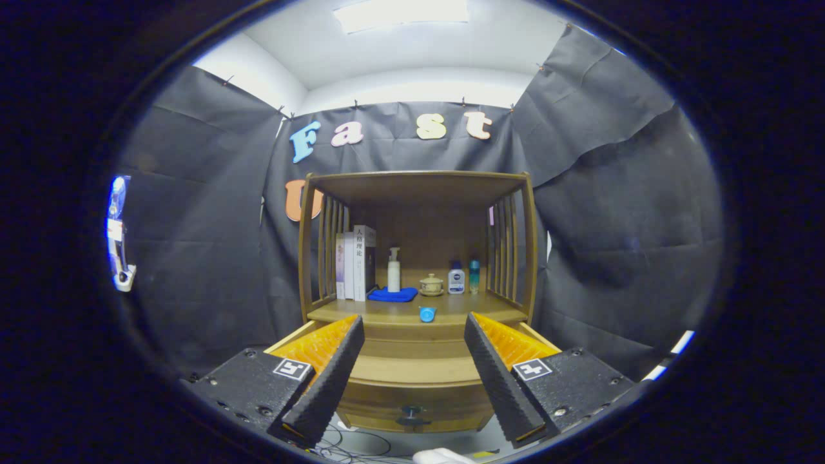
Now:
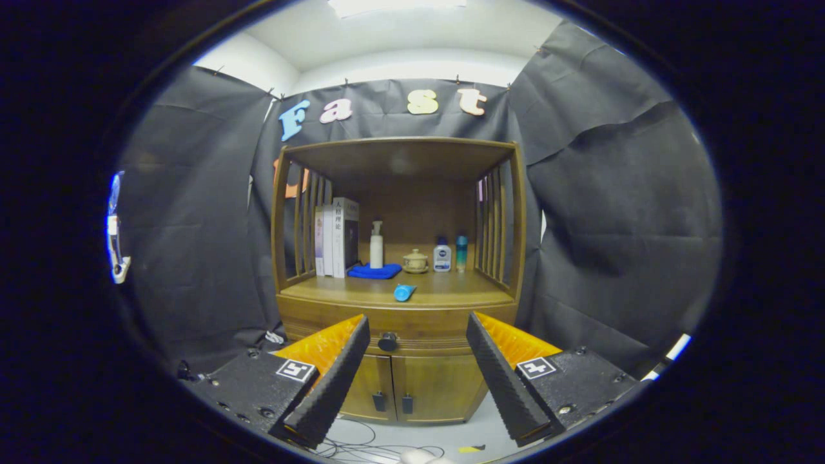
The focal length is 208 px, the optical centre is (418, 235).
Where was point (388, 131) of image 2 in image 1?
[399, 157]
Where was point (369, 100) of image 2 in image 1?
[379, 123]
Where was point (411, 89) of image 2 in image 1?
[419, 113]
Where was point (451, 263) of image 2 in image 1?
[465, 285]
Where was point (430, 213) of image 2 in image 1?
[444, 239]
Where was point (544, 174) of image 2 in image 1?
[549, 196]
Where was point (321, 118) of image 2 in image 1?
[332, 141]
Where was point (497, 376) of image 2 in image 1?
on the gripper
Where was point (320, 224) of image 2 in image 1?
[341, 250]
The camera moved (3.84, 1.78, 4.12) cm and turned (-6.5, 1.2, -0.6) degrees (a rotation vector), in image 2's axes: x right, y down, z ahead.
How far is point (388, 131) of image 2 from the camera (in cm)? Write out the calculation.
Match in image 1: (399, 157)
Lens distortion: too large to triangulate
Depth by eye: about 105.1 cm
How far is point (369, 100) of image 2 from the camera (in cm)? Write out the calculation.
Match in image 1: (379, 123)
Lens distortion: too large to triangulate
Depth by eye: about 104.5 cm
